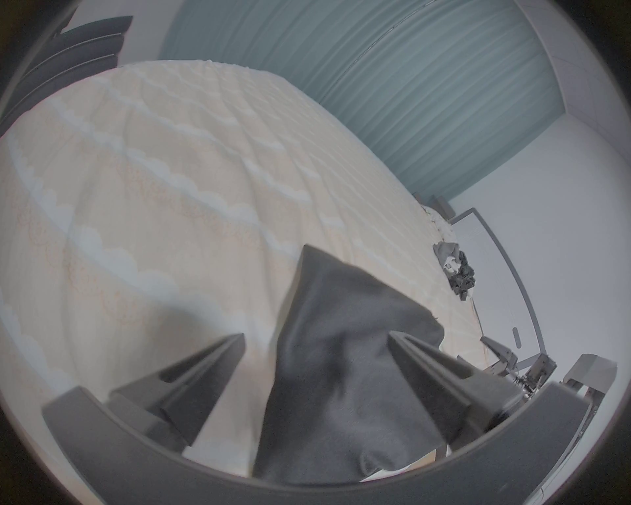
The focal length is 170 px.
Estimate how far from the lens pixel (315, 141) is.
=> The distance between the lens and pixel (315, 141) is 14.2 inches.
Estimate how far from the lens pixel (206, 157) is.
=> The distance between the lens and pixel (206, 157) is 5.1 inches.
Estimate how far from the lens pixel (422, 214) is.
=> The distance between the lens and pixel (422, 214) is 43.1 inches.
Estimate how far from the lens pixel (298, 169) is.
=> The distance between the lens and pixel (298, 169) is 8.8 inches.
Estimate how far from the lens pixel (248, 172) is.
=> The distance between the lens and pixel (248, 172) is 6.2 inches.
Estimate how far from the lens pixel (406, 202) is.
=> The distance between the lens and pixel (406, 202) is 32.5 inches.
